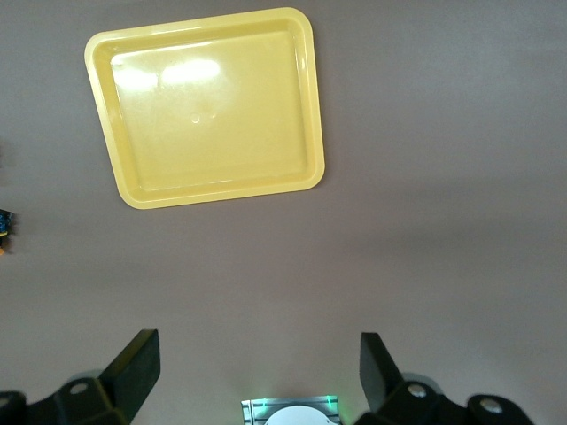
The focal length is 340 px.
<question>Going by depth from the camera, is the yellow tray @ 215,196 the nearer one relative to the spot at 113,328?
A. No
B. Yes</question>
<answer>B</answer>
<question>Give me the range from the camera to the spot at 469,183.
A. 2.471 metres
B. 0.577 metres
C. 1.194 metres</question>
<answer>B</answer>
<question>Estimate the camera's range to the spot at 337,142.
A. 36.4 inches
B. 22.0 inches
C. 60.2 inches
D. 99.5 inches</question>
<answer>B</answer>
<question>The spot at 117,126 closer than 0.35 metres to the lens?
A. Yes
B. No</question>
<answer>B</answer>
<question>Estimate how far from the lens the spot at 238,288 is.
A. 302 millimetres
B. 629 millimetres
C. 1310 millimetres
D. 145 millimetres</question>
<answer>B</answer>
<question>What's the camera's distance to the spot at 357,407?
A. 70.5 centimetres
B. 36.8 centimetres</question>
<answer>A</answer>
